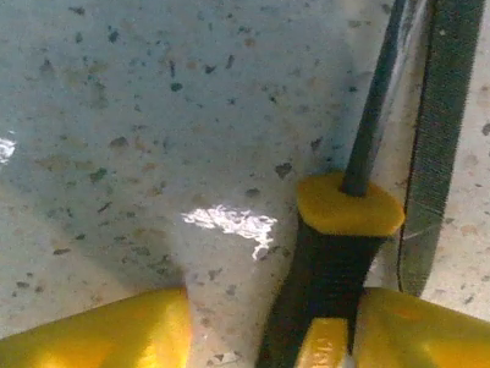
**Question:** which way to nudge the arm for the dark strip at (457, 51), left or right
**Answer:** Right

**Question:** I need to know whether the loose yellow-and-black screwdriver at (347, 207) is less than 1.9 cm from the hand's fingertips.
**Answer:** No

